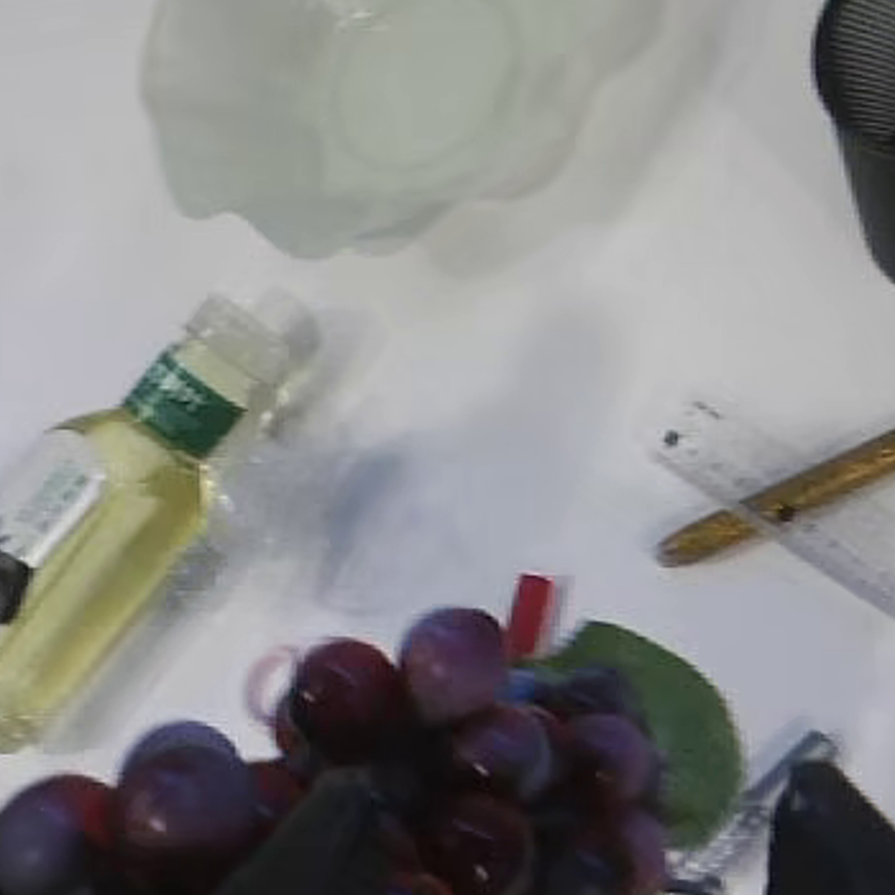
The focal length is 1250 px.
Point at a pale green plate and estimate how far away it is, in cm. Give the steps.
Location: (400, 88)
Edge pixels: (149, 115), (586, 115)
Apparent size = 586 - 149 = 437 px
True size ~ 18.8 cm
Depth = focal length * true size / apparent size = 1250 * 18.8 / 437 = 53.8 cm
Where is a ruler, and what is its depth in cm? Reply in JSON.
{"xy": [870, 568], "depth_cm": 42.9}
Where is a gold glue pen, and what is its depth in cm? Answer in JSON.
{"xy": [832, 474], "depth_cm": 43.4}
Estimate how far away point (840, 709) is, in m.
0.424
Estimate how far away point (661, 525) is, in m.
0.465
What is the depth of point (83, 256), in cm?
61.4
